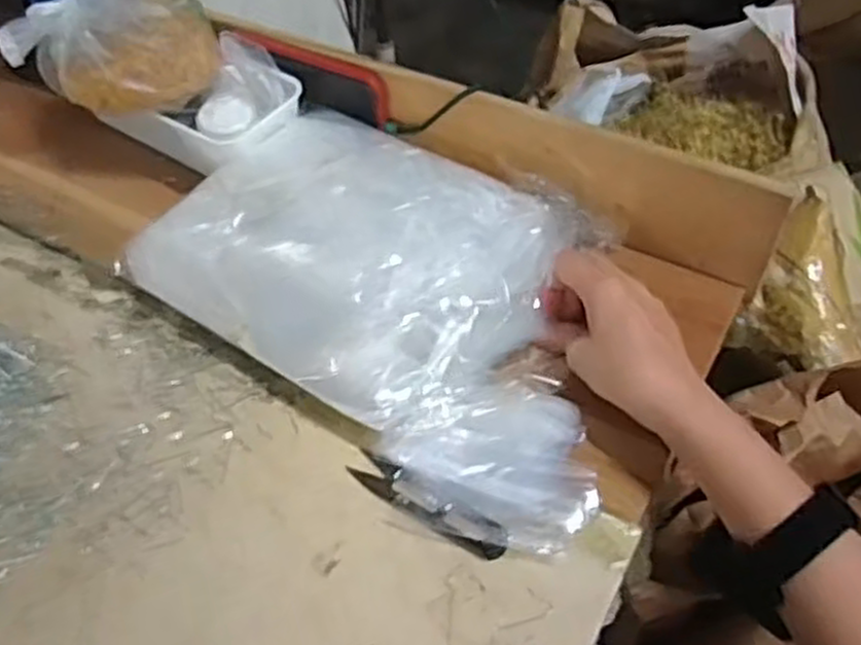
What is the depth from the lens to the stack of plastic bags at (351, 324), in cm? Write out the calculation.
Edges: (188, 195), (595, 513)
Actual size parallel to the image plane ≈ 33.4 cm
Apparent size = √((595 − 188)² + (513 − 195)²) = 517 px
Focal length ≈ 820 px
Depth = focal length × actual size / apparent size = 820 × 33.4 / 517 = 53.0 cm
